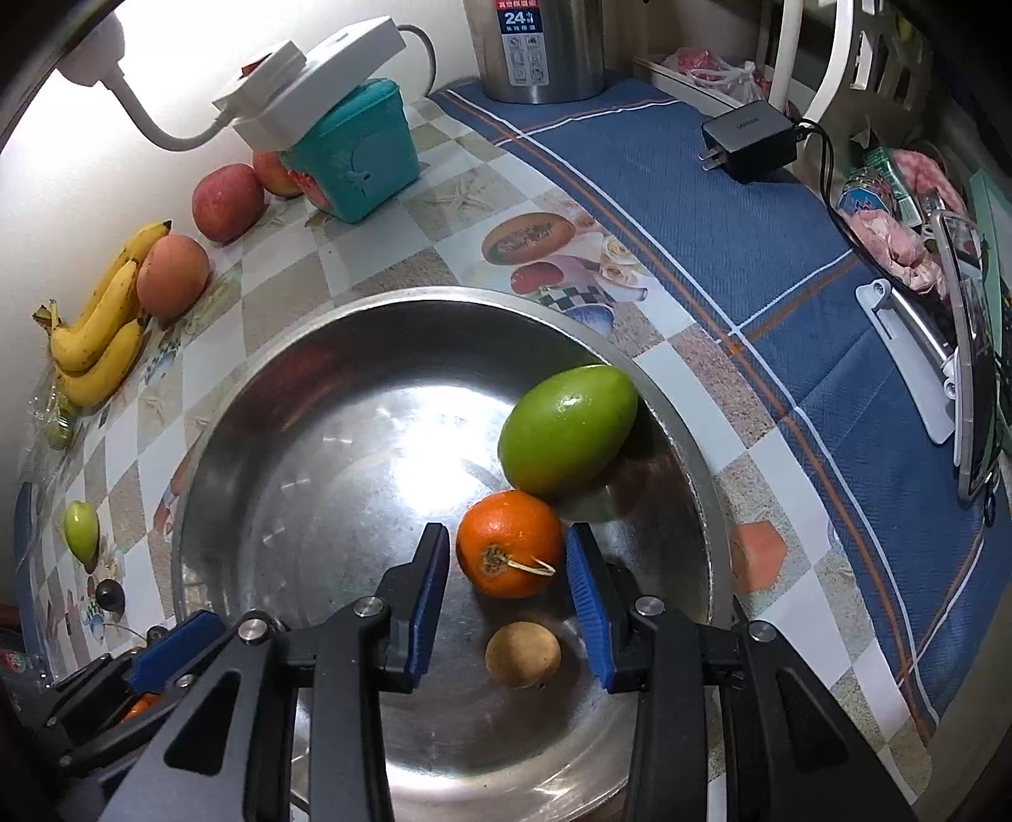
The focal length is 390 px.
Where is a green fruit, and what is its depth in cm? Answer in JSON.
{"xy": [570, 423], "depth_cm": 11.7}
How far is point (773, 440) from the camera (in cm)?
14.2
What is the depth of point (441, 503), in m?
0.157
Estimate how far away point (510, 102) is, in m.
0.269
